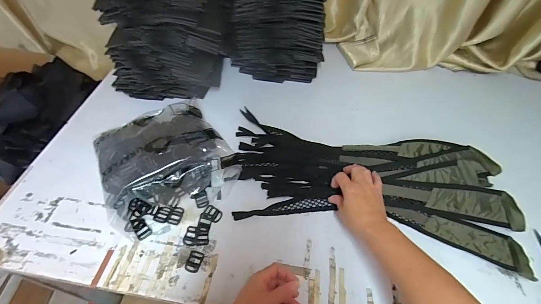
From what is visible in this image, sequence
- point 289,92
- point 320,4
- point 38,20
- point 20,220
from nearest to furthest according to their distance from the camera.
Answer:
point 20,220, point 320,4, point 289,92, point 38,20

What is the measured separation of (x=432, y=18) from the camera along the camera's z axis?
0.78 metres

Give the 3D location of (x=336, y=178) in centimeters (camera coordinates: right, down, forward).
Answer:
(12.8, 5.2, 53.8)

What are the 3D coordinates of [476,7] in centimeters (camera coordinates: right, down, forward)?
(52.1, -36.5, 70.5)

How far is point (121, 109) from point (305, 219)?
1.773 ft

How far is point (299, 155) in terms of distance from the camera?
62.7 cm

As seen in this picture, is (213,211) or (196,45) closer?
(213,211)

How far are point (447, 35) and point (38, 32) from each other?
148.3 centimetres

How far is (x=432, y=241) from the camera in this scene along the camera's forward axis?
20.96 inches

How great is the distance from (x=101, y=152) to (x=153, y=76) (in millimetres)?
218

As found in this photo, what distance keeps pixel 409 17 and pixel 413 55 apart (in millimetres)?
107

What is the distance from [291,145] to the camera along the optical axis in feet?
2.11

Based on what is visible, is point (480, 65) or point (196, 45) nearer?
point (196, 45)

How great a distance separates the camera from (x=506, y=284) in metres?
0.48

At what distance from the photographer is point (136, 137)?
1.963 ft

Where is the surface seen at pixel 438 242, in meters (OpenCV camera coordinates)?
(0.319, 0.173, 0.531)

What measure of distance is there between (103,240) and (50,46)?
3.552 feet

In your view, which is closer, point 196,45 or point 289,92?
point 196,45

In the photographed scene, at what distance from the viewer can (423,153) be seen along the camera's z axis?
1.930 feet

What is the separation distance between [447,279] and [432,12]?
0.73 metres

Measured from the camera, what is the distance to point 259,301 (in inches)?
16.23

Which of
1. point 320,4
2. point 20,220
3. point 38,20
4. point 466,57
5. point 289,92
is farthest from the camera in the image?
point 38,20

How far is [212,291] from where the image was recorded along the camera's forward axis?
472 millimetres
